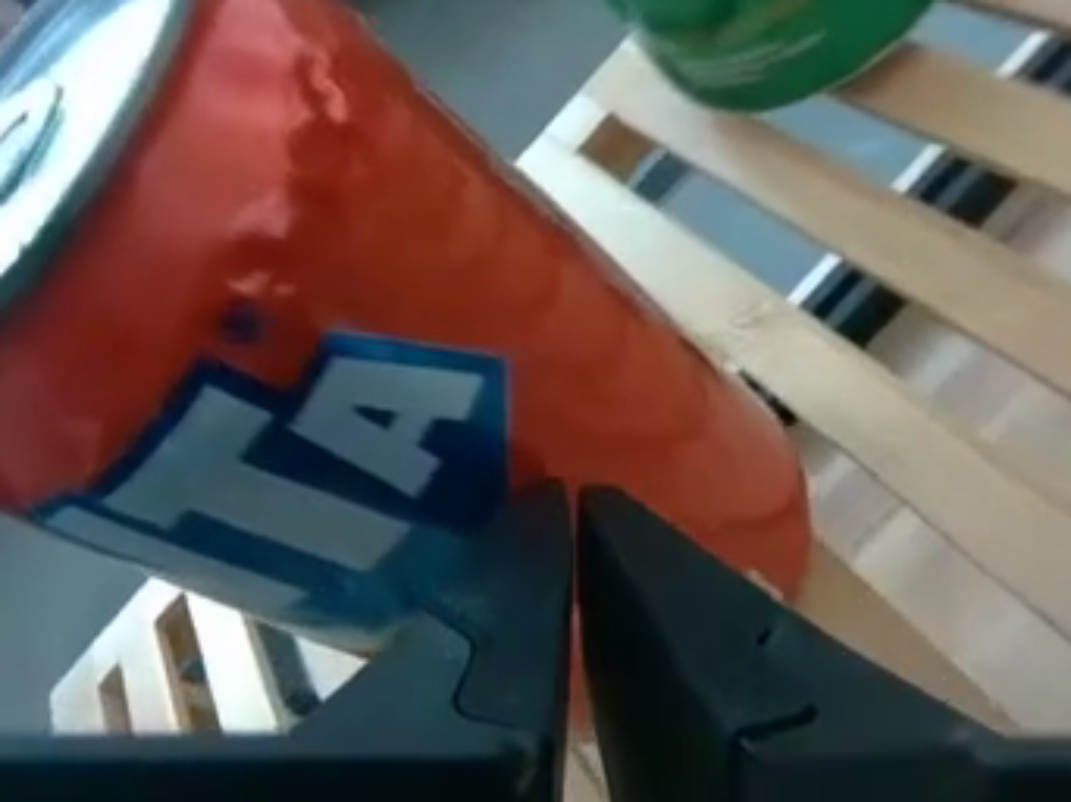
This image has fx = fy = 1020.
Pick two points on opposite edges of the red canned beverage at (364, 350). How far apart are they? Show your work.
Actual span ≈ 6.0 cm
Endpoints: (162, 575), (519, 180)
Span in pixels = sqrt((519 - 162)^2 + (575 - 180)^2) = 532 px
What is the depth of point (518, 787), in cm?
3.5
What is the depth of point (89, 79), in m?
0.101
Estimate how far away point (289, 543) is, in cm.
10.8
